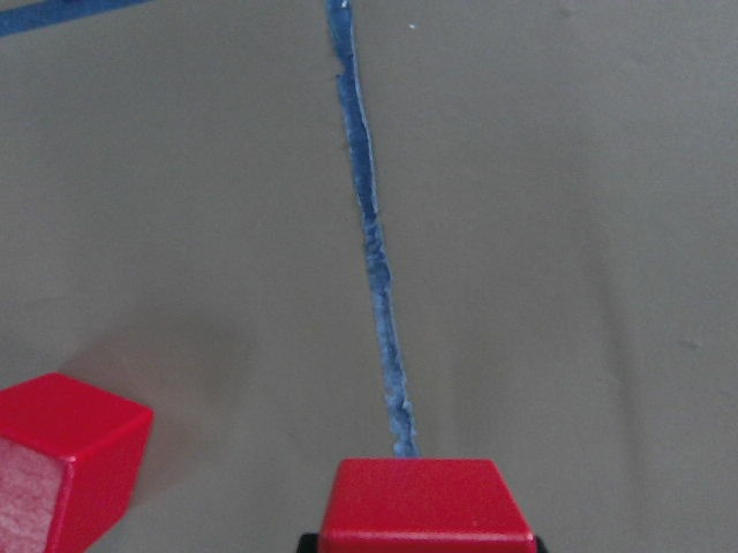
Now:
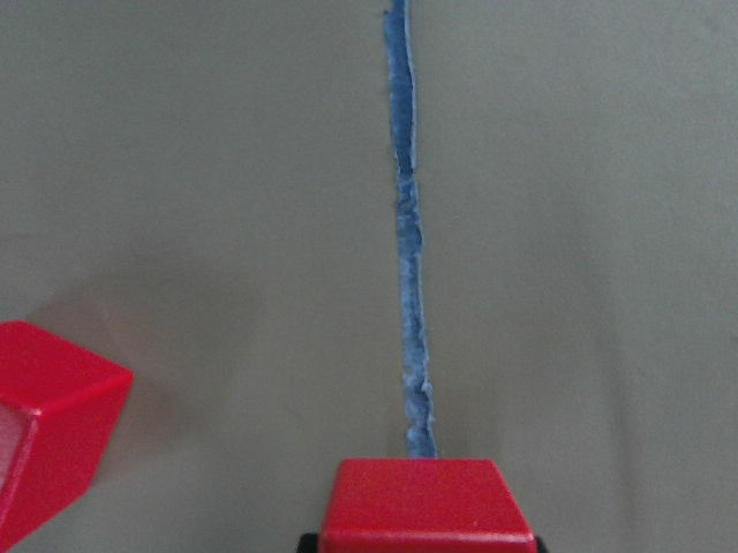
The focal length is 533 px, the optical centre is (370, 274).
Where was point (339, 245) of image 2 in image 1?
[318, 286]
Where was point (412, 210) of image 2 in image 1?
[378, 250]
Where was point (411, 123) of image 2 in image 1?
[370, 173]
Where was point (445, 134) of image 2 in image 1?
[401, 179]
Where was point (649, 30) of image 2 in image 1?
[578, 67]
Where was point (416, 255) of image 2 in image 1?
[386, 289]
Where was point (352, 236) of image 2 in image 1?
[328, 277]
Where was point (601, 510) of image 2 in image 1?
[571, 502]
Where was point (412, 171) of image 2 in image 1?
[375, 215]
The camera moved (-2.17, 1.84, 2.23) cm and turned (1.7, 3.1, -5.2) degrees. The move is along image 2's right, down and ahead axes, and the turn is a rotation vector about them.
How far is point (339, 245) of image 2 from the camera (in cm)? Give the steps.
In image 1: (318, 286)
Lens distortion: small
Corrected for the turn = (318, 286) rotated by (-1.7, -3.1, 5.2) degrees = (287, 296)
Shift in x = 287 - 339 = -52 px
Pixels from centre = 287 - 370 = -83 px
Depth = (focal length * move right - pixels from centre * move ahead) / shift = (533 * (-2.17) - (-83) * 2.23) / (-52) = (-1156.61 - (-185.09)) / (-52) = -971.52 / (-52) = 18.7 cm
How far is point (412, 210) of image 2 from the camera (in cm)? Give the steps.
In image 1: (378, 250)
Lens distortion: small
Corrected for the turn = (378, 250) rotated by (-1.7, -3.1, 5.2) degrees = (351, 265)
Shift in x = 351 - 412 = -61 px
Pixels from centre = 351 - 370 = -19 px
Depth = (focal length * move right - pixels from centre * move ahead) / shift = (533 * (-2.17) - (-19) * 2.23) / (-61) = (-1156.61 - (-42.37)) / (-61) = -1114.24 / (-61) = 18.3 cm
